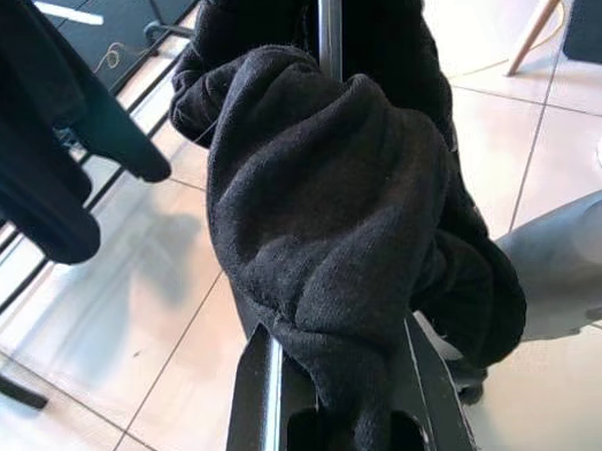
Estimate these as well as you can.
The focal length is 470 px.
How far does the camera sit from the spot at pixel (566, 327)? 37.5 cm.
Does the spot at pixel (589, 297) sit beyond the 20 cm mark from the camera? Yes.
Checking: how far is the spot at pixel (512, 177) from my camera right now? 109.1 cm.
Is the spot at pixel (9, 340) out past 200 cm from the camera? No.
